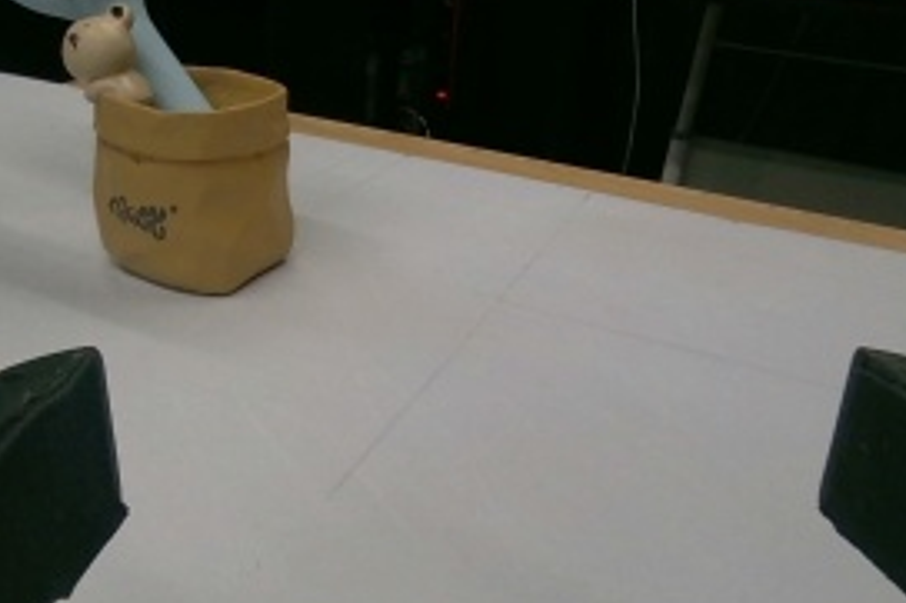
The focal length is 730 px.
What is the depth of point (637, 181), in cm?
48.7
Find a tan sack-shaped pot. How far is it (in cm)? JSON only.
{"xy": [191, 164], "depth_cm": 27.2}
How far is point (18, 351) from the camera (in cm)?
26.5
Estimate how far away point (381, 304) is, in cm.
30.3
